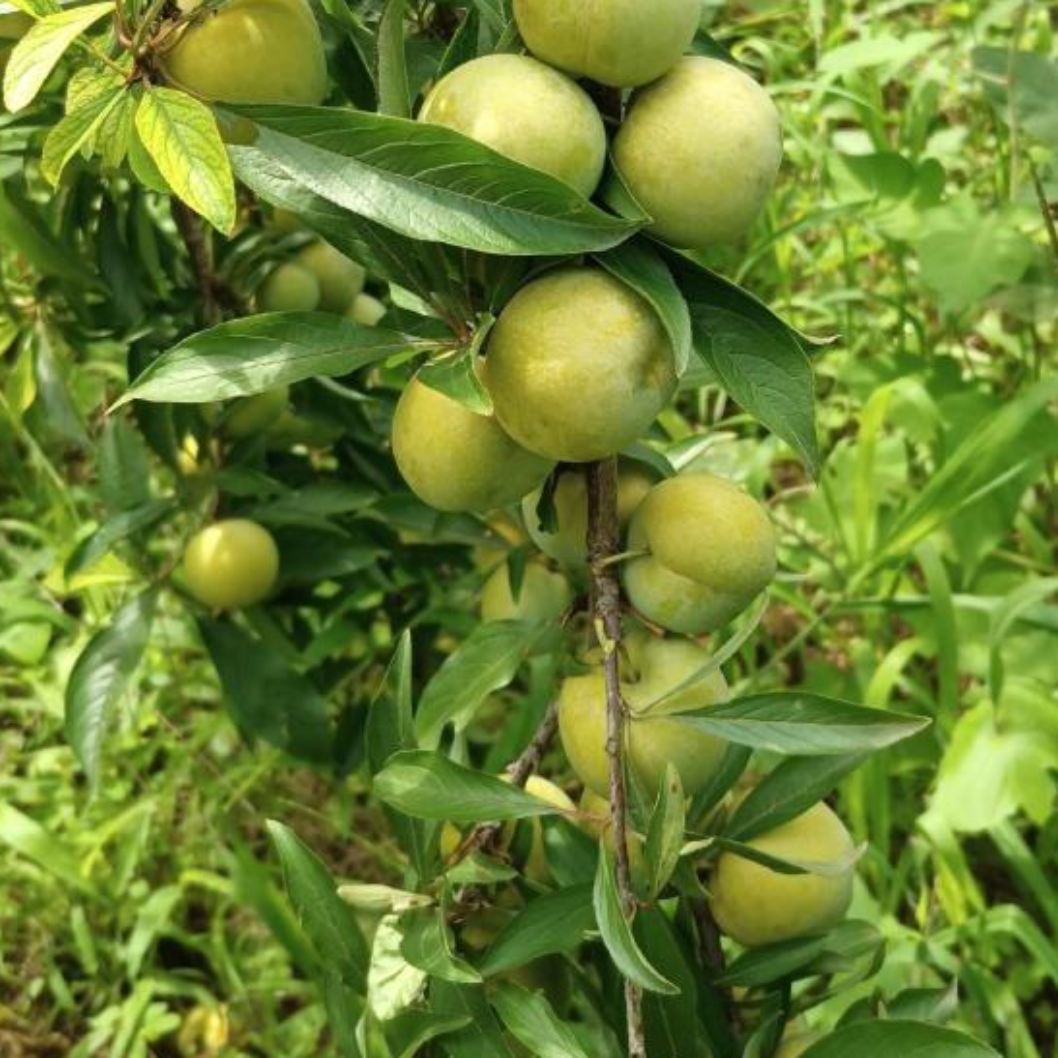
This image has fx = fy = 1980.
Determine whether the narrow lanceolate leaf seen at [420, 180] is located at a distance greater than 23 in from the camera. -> No.
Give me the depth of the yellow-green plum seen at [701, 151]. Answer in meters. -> Approximately 0.454 m.
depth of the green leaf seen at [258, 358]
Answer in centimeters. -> Approximately 46.5 cm.
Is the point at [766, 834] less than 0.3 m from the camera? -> No.
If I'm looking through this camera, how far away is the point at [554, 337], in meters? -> Approximately 0.447 m.
